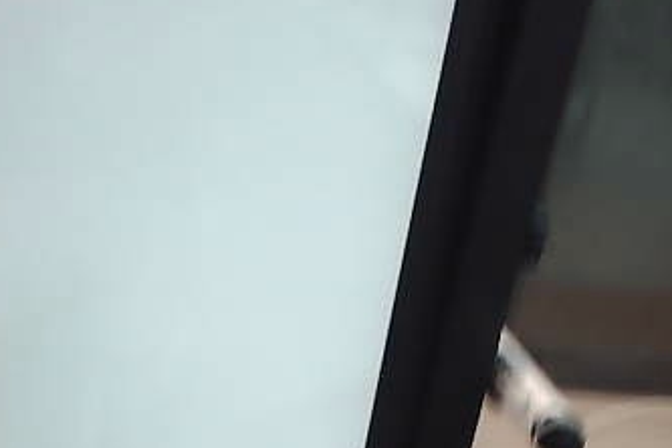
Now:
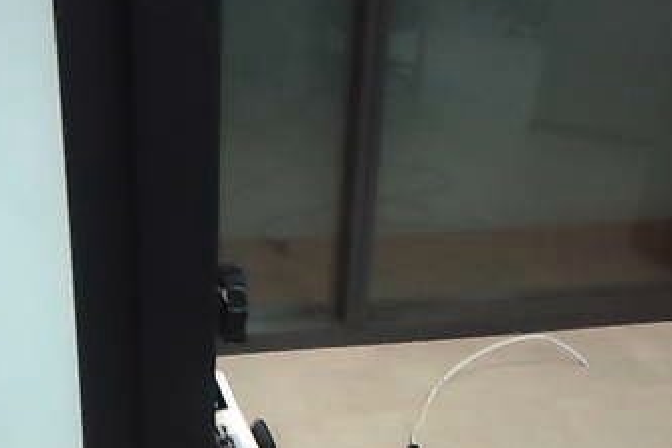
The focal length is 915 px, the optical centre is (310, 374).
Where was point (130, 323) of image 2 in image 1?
[452, 238]
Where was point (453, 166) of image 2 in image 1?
[612, 226]
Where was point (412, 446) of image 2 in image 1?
out of view
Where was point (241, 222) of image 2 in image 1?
hidden
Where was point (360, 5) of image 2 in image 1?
hidden
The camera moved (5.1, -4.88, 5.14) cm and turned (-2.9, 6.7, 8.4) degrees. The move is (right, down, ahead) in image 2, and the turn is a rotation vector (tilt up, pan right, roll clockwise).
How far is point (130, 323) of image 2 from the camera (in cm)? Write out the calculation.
Same point in image 1: (452, 238)
Lens distortion: small
Without the rotation = (452, 238) rotated by (2.9, -6.7, -8.4) degrees = (320, 180)
Disparity in x = 320 - 130 = 190 px
Pixels from centre = 320 - 310 = 10 px
Depth = (focal length * move right - pixels from centre * move ahead) / disparity = (915 * 5.1 - 10 * 5.14) / 190 = (4666.5 - 51.4) / 190 = 4615.1 / 190 = 24.3 cm
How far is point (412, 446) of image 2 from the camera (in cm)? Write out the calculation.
Same point in image 1: out of view, so can't triangulate
Estimated depth: about 179.4 cm
